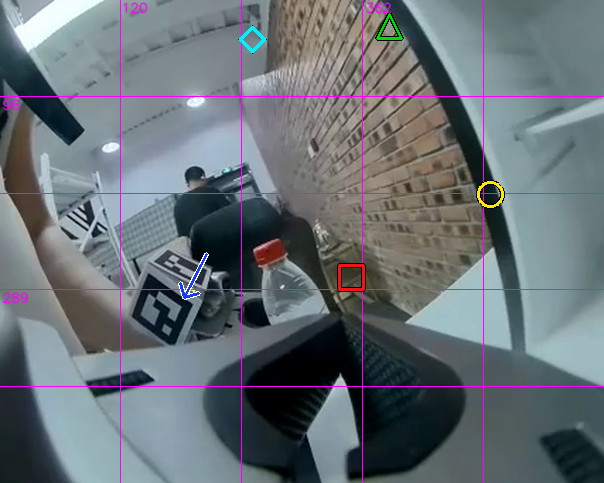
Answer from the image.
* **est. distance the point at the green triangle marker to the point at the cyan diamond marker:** 1704 mm
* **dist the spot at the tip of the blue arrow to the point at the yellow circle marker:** 266 mm
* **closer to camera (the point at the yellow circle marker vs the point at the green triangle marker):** The point at the yellow circle marker
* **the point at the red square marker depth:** 1469 mm
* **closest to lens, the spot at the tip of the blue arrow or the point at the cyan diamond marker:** The spot at the tip of the blue arrow
